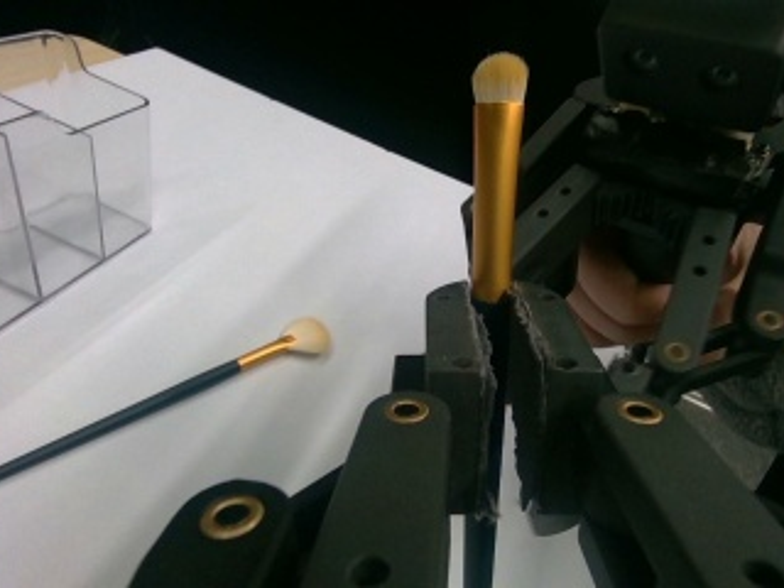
The brush handle at 221,373 and the organizer at 37,143 differ in depth, and the closer of them is the organizer.
Physically, the gold-ferruled brush at 498,77 is about 1.5 inches in length.
As the crow flies, the organizer at 37,143 to the paintbrush at 305,336 is 6.0 inches.
